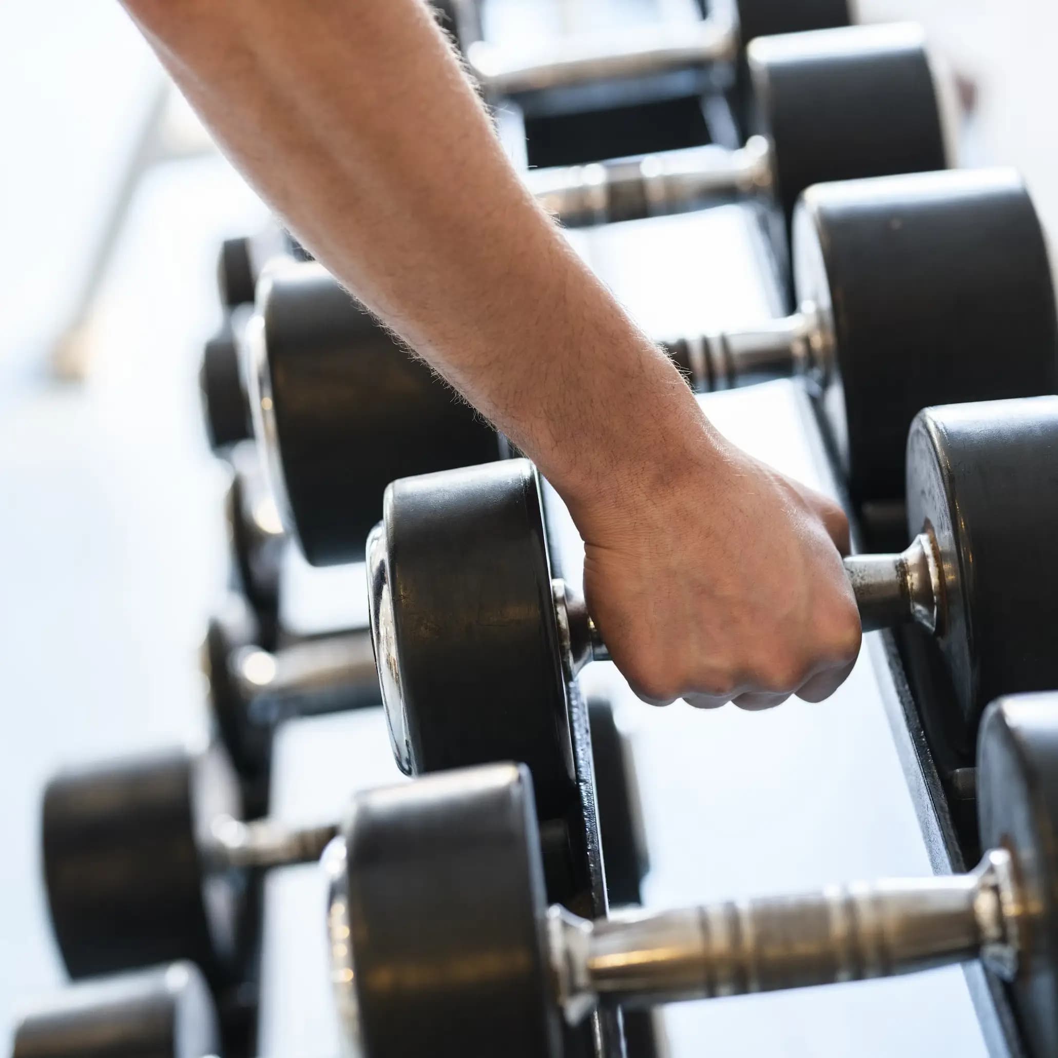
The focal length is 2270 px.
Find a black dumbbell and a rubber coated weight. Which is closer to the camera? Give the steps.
Black dumbbell: at (792, 135), depth ~ 103.6 cm
Rubber coated weight: at (474, 628), depth ~ 73.8 cm
Compare the depths: 73.8 < 103.6
Answer: rubber coated weight
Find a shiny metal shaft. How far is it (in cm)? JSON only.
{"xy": [788, 939], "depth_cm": 66.4}
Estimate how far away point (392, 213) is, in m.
0.73
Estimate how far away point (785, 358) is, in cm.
94.9
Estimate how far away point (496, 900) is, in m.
0.64
